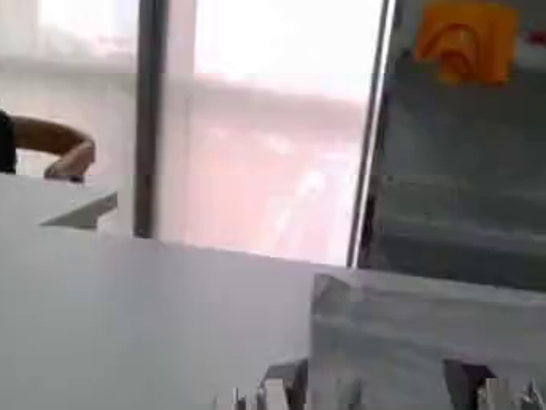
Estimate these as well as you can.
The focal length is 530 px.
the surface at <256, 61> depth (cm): 162
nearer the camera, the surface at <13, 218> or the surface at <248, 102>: surface at <13, 218>
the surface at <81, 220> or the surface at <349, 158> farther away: surface at <349, 158>
